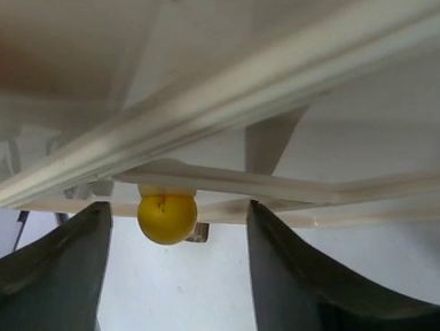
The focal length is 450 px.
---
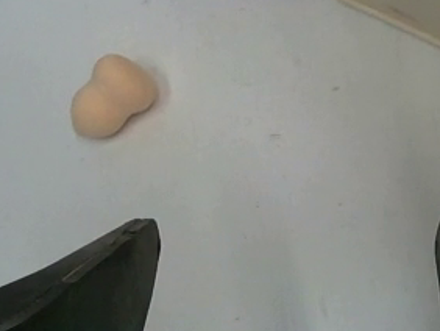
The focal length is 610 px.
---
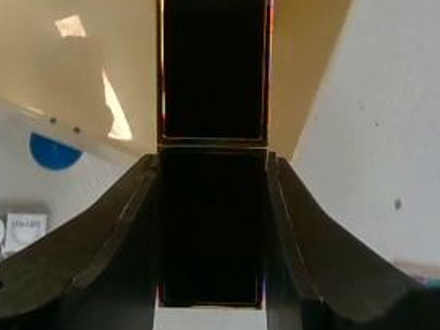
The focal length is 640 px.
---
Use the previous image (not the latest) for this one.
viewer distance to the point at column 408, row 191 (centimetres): 31.3
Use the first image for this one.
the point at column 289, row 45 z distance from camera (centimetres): 5.4
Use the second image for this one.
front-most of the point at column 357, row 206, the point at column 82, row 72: point at column 357, row 206
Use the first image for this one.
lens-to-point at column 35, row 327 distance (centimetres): 8.1
